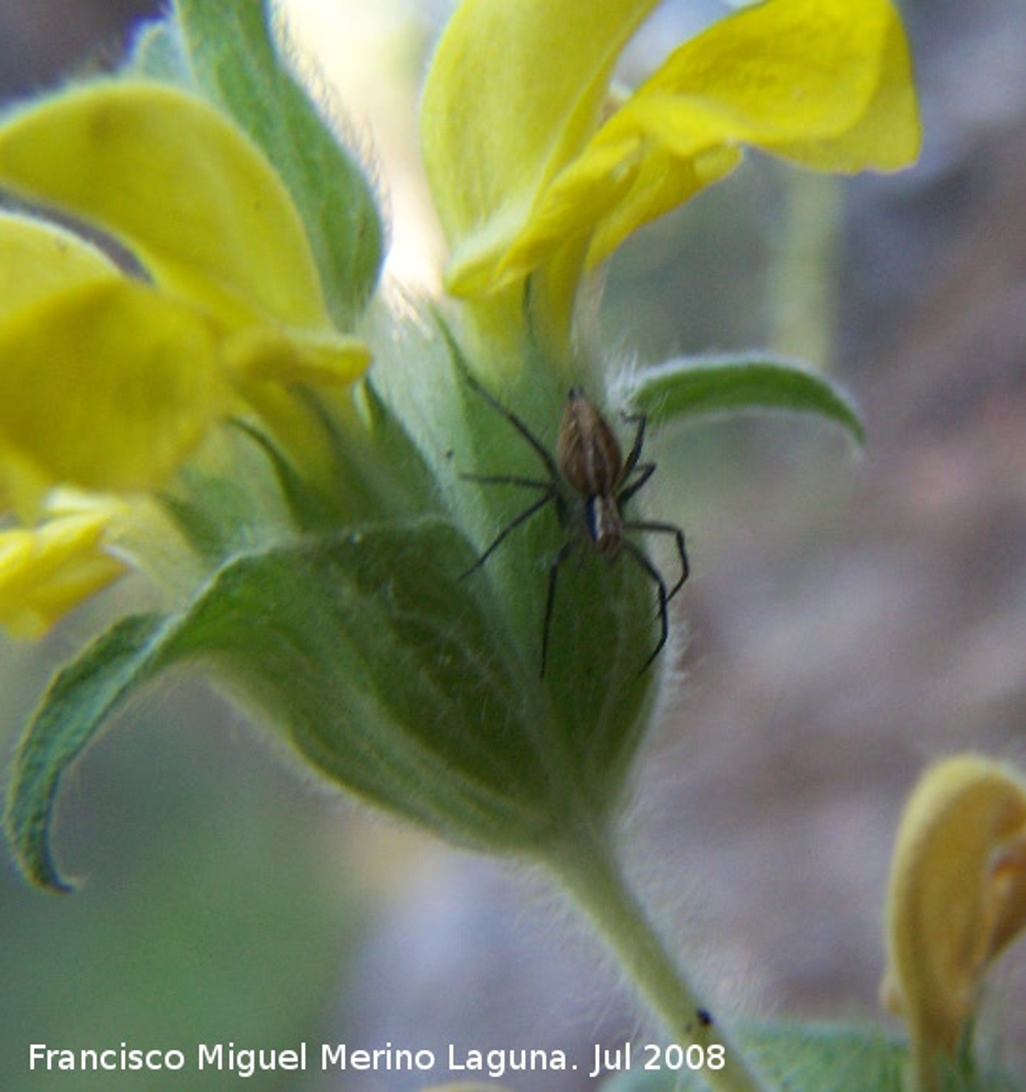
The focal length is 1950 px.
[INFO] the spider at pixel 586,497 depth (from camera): 10 cm
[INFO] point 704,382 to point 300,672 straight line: 3 cm
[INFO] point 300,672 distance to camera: 10 cm
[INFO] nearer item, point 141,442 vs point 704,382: point 141,442
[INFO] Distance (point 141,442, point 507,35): 3 cm
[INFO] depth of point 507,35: 10 cm
